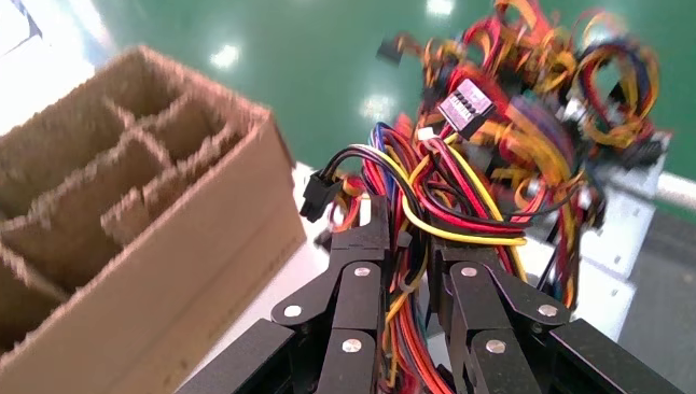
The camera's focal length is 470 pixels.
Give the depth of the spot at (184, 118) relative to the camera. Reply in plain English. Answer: In camera coordinates, the spot at (184, 118) has a depth of 65.5 centimeters.
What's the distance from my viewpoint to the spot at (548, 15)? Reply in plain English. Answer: The spot at (548, 15) is at a depth of 222.2 centimeters.
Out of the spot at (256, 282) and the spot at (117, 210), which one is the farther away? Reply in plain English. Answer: When the spot at (256, 282) and the spot at (117, 210) are compared by camera distance, the farther is the spot at (256, 282).
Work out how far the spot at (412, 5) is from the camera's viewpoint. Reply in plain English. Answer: The spot at (412, 5) is at a depth of 235.5 centimeters.
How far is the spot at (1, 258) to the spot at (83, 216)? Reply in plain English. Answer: A straight line from the spot at (1, 258) to the spot at (83, 216) would be 9.6 centimeters long.
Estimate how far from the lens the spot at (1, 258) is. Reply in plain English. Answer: Along the camera's viewing axis, the spot at (1, 258) is 54.6 centimeters out.
